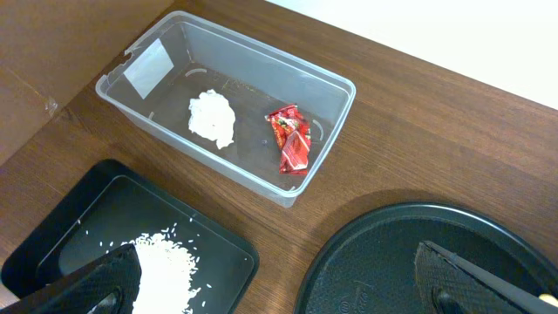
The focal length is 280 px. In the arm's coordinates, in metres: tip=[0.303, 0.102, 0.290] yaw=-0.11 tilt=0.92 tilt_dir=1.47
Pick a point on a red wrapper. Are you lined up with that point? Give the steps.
Red wrapper: at (289, 123)
Spot straight below the gripper: (279, 287)
Gap right in the image ≈ 0.013 m
Gap up in the image ≈ 0.224 m
Image right, in the arm's axes = (cos(yaw), sin(yaw)) = (cos(-0.11), sin(-0.11)) = (0.994, -0.110)
Image up, in the arm's axes = (-sin(yaw), cos(yaw)) = (0.110, 0.994)
Move = gap right * image right + gap up * image up = 0.013 * (0.994, -0.110) + 0.224 * (0.110, 0.994) = (0.038, 0.221) m
Target = tip + move = (0.303, 0.102) + (0.038, 0.221) = (0.341, 0.323) m
Distance to move = sqrt(0.038^2 + 0.221^2) = 0.224 m
Lined up (within 0.02 m)? 0.224 >= 0.02, so no
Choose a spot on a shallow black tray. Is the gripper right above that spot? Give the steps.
Shallow black tray: at (115, 206)
Spot straight below the gripper: (279, 287)
Gap right in the image ≈ -0.235 m
Gap up in the image ≈ 0.101 m
Image right, in the arm's axes = (cos(yaw), sin(yaw)) = (cos(-0.11), sin(-0.11)) = (0.994, -0.110)
Image up, in the arm's axes = (-sin(yaw), cos(yaw)) = (0.110, 0.994)
Move = gap right * image right + gap up * image up = -0.235 * (0.994, -0.110) + 0.101 * (0.110, 0.994) = (-0.222, 0.126) m
Target = tip + move = (0.303, 0.102) + (-0.222, 0.126) = (0.081, 0.228) m
Distance to move = sqrt((-0.222)^2 + 0.126^2) = 0.255 m
Lined up (within 0.02 m)? 0.255 >= 0.02, so no
